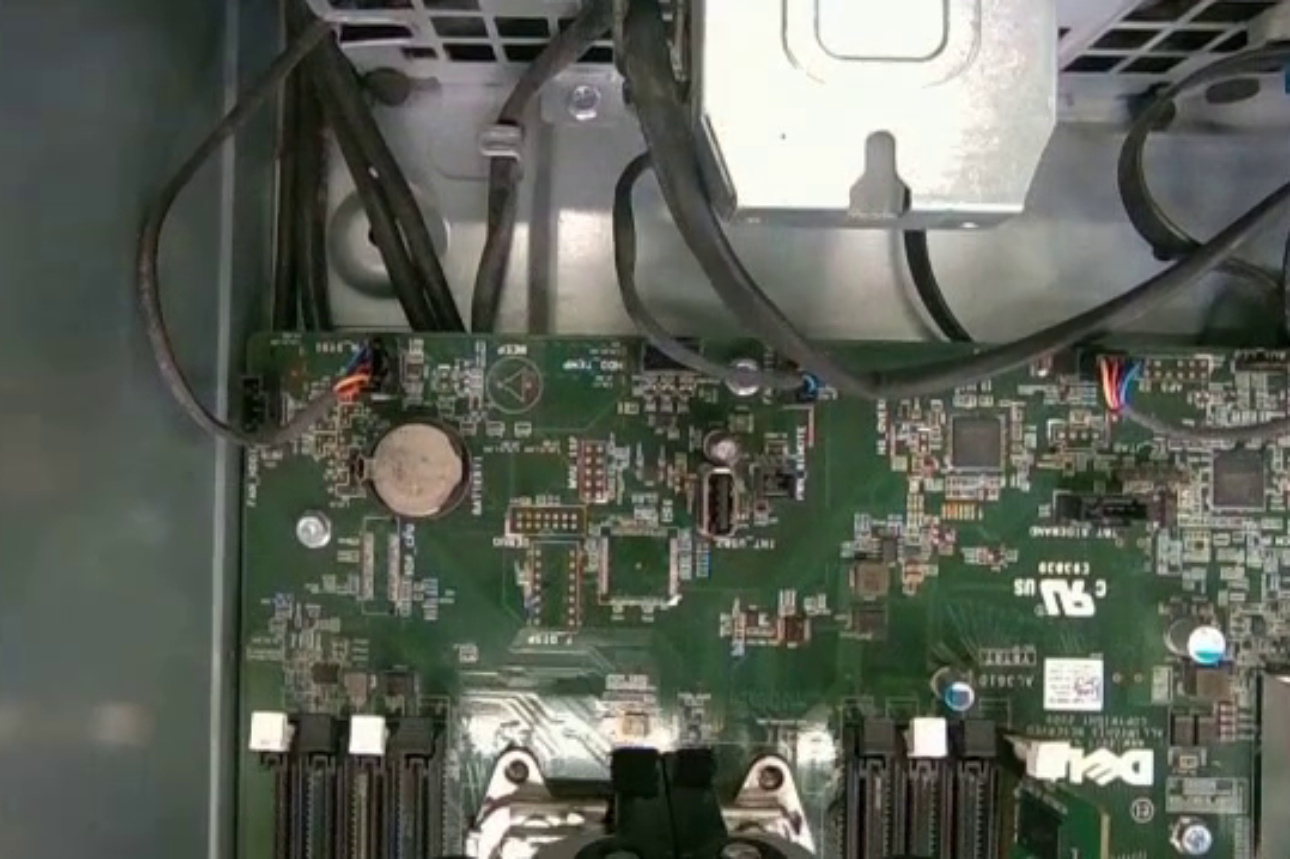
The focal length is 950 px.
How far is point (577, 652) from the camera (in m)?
0.209
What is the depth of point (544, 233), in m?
0.225
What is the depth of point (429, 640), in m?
0.210
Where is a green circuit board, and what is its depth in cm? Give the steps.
Location: (666, 558)
Endpoints: (243, 632), (1273, 674)
Size in the image = √((1273 − 243)² + (674 − 632)²) = 1031 px
True size ≈ 22.7 cm
Distance = focal length × true size / size in the image = 950 × 22.7 / 1031 = 20.9 cm
